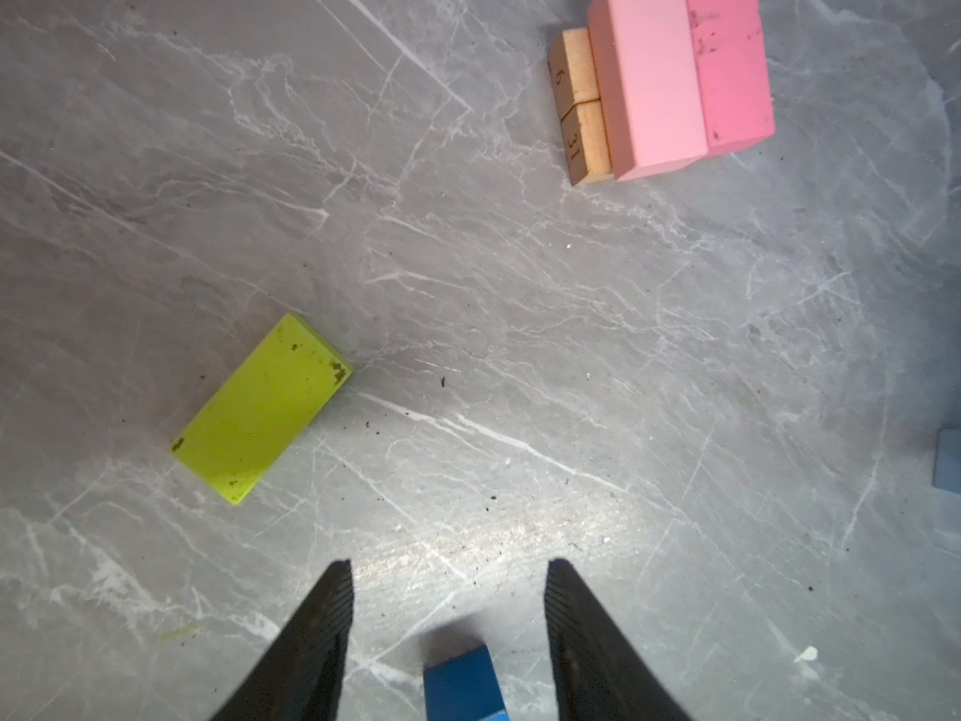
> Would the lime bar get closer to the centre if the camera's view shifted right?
no
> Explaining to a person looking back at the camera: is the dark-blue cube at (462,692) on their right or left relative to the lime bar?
left
